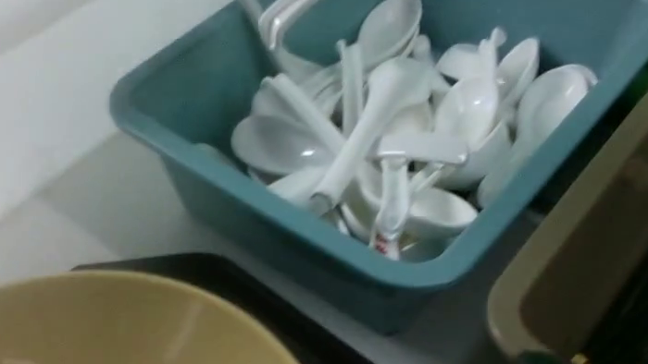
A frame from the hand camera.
Ranking the surface at 73,69 and the surface at 627,215 by depth, the farther comes out as the surface at 73,69.
Ranking the surface at 501,296 and the surface at 618,235 by depth, the farther comes out as the surface at 618,235.
The surface at 396,103 appears at a camera distance of 460mm.
From the look of it, the surface at 563,11 is 484mm from the camera.
Looking through the camera, the surface at 393,160 is about 436mm away.
The real-world distance between the surface at 618,235 and the surface at 393,160 is approximately 113mm.
